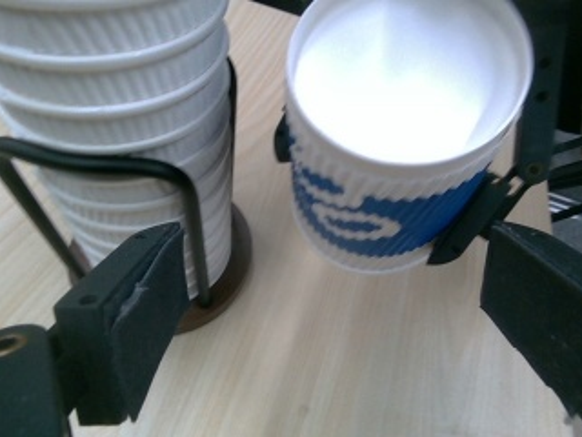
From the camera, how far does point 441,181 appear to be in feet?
0.325

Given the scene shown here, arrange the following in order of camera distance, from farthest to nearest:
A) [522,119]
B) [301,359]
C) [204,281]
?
[301,359], [204,281], [522,119]

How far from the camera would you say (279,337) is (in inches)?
8.98

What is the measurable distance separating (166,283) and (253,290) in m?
0.160

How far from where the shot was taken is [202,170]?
150 millimetres

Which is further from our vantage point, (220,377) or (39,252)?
(39,252)

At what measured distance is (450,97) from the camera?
0.099 metres

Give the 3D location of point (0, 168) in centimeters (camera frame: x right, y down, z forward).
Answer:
(-9.8, -1.7, 13.3)

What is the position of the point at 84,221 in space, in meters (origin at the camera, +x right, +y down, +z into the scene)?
(-0.080, 0.001, 0.154)

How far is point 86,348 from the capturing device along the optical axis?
0.213 feet

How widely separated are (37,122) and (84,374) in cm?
8.3

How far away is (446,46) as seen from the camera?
0.101m

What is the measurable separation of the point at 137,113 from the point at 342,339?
0.574ft

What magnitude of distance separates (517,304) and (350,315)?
0.549 ft

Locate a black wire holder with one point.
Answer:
(97, 164)

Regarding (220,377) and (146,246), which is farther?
(220,377)

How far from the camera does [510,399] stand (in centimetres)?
22.7

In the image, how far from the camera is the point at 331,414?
208 millimetres
